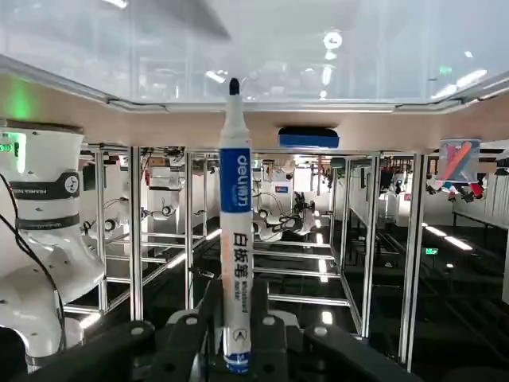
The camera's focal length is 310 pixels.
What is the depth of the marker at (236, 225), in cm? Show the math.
Real size ≈ 1.3 cm
Edges: (220, 225), (250, 225)
Size in the image = 250 − 220 = 30 px
Distance from the camera = focal length × real size ÷ size in the image = 310 × 1.3 ÷ 30 = 13.4 cm
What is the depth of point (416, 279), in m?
1.193
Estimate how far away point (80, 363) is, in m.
0.086
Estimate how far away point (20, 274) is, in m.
0.603
